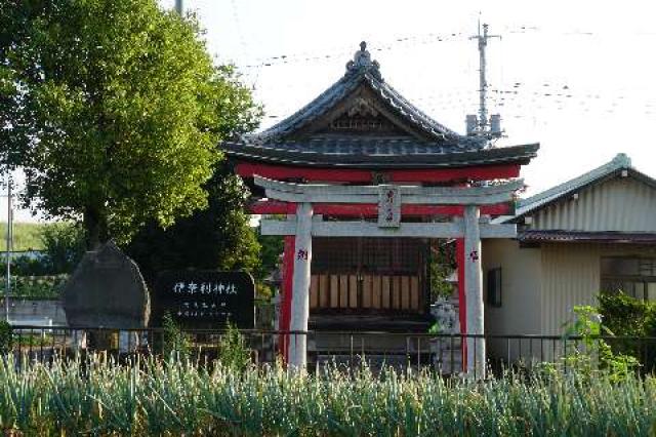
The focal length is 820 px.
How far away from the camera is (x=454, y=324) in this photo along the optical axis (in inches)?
845

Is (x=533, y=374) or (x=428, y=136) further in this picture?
(x=428, y=136)

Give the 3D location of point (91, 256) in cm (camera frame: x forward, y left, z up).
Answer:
(1551, 449, -73)

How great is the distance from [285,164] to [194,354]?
429 centimetres

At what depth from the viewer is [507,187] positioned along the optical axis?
49.1 feet

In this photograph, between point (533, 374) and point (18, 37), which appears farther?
point (18, 37)

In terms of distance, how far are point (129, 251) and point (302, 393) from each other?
23.3m

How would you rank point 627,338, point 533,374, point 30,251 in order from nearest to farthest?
1. point 533,374
2. point 627,338
3. point 30,251

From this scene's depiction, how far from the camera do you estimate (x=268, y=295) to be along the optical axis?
1500 inches

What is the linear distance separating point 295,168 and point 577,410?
1059 cm

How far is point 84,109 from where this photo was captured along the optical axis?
2084 cm

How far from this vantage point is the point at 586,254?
1939 cm

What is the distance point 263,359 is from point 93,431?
30.8ft

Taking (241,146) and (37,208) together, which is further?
(37,208)

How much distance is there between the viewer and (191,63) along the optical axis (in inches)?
915

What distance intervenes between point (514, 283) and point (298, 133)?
7065 millimetres

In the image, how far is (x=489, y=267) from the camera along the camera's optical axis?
24047 mm

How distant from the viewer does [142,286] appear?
15.4 meters

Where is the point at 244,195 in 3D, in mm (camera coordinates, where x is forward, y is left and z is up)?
(31672, 3239, 894)

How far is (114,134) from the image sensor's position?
21.3 m

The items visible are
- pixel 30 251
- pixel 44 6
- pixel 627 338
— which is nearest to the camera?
pixel 627 338

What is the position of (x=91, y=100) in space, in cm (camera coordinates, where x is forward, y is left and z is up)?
(2144, 620, 311)

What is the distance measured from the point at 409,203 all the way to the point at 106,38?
9.90 m
